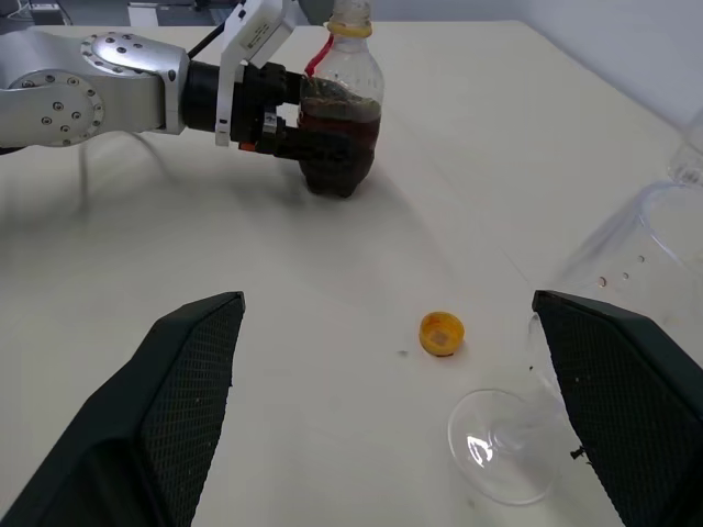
Is the distance from the camera to point (76, 114) smaller than the distance from the camera to point (136, 232)?
a) Yes
b) No
Answer: a) Yes
Depth-wise, which is further back, point (379, 405) or the bottle seen at (342, 122)?
a) the bottle seen at (342, 122)
b) point (379, 405)
Answer: a) the bottle seen at (342, 122)
Could you check if point (33, 118) is closer to the camera than 12 centimeters?
a) Yes
b) No
Answer: b) No
Which one is more distant from the lens: point (380, 329) or point (494, 495)?
a) point (494, 495)
b) point (380, 329)
Answer: b) point (380, 329)
